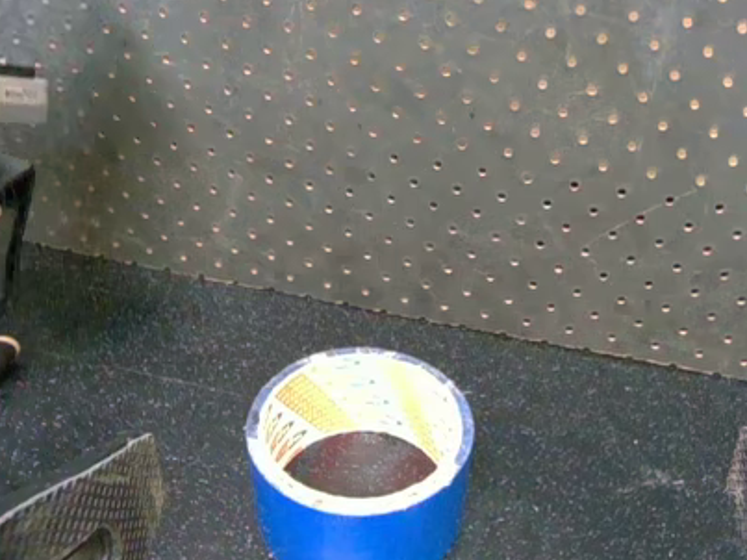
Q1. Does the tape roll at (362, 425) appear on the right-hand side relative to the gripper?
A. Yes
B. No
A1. B

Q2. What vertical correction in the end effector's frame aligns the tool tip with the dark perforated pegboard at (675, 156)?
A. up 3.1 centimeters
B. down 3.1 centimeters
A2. B

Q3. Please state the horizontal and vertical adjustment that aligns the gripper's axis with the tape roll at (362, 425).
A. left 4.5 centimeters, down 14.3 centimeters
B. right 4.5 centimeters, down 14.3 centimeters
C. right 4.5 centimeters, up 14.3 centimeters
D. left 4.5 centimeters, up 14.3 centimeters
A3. A

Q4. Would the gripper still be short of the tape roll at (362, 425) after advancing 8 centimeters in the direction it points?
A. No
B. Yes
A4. B

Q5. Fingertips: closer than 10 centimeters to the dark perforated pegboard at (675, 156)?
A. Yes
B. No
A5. B

